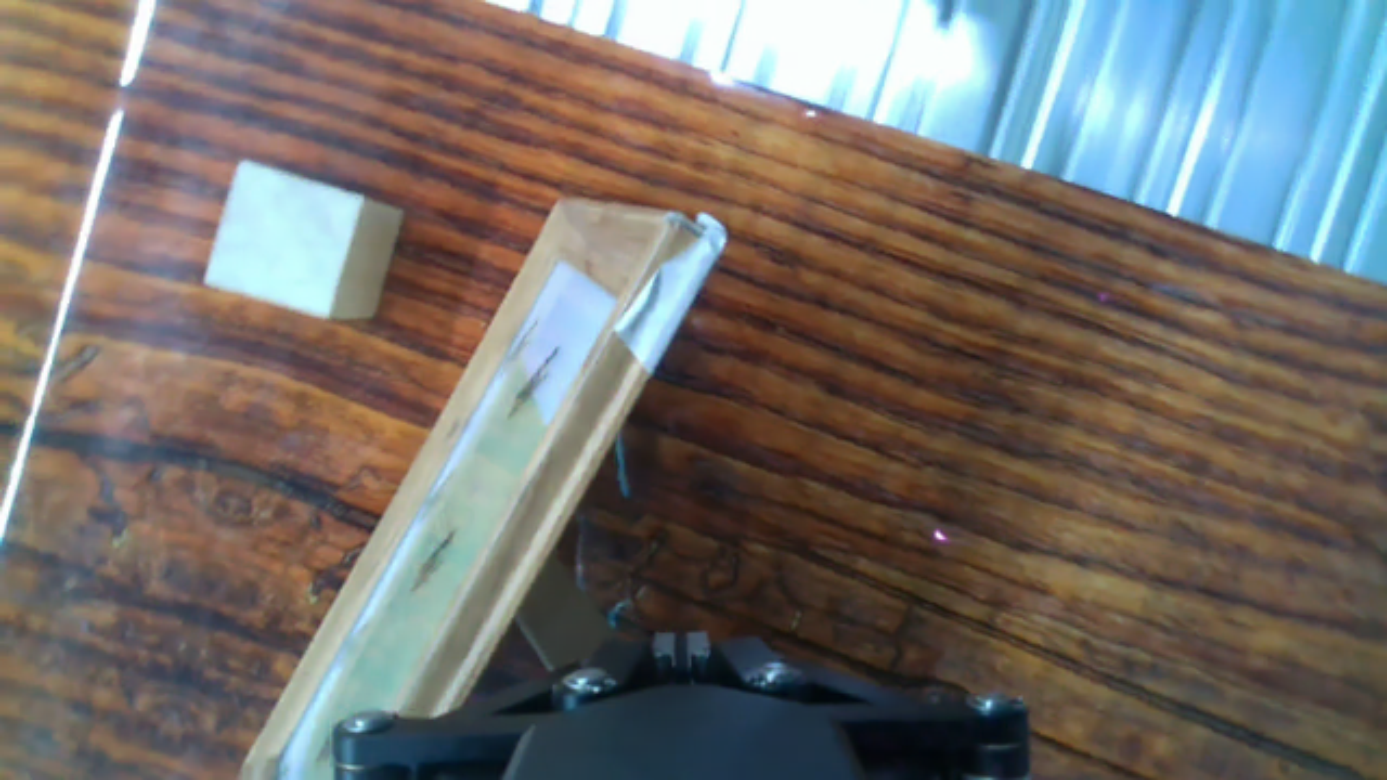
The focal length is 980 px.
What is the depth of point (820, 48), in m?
0.499
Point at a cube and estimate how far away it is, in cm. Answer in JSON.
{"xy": [306, 235], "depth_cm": 44.1}
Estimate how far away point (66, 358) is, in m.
0.502
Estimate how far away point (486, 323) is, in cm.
50.4
